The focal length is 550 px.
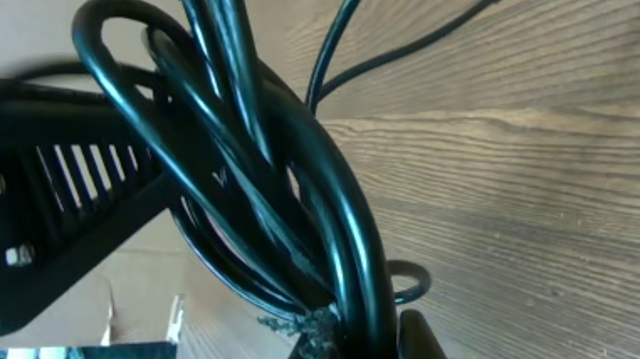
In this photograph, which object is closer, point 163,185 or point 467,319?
point 163,185

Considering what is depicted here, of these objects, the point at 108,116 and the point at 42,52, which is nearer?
the point at 108,116

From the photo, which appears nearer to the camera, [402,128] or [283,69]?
[402,128]

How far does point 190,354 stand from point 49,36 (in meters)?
0.541

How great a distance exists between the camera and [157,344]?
1063 mm

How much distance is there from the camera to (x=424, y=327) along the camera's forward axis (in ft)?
0.277

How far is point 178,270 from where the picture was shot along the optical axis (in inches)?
38.39

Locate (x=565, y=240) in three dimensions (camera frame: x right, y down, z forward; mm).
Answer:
(143, 36, 307)

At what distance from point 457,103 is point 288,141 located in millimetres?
315

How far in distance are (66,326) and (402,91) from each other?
0.705m

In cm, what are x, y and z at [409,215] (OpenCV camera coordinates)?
(7.3, 2.9, 44.0)

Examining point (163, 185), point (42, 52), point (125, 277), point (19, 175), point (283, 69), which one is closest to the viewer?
point (19, 175)

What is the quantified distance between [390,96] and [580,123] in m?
0.201

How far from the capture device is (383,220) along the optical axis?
0.470 metres

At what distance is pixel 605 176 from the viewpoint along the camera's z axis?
0.935ft

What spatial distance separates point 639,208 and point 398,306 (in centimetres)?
21.8

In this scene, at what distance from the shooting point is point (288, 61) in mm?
680

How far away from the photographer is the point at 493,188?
36.0 cm

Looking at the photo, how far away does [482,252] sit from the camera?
0.364 meters

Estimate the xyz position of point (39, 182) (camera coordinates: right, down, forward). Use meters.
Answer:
(-0.075, 0.000, 0.157)

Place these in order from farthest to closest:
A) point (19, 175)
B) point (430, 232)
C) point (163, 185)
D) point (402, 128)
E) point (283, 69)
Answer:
point (283, 69) → point (402, 128) → point (430, 232) → point (163, 185) → point (19, 175)

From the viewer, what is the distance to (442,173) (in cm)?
40.7

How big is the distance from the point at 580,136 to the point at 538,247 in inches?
2.85
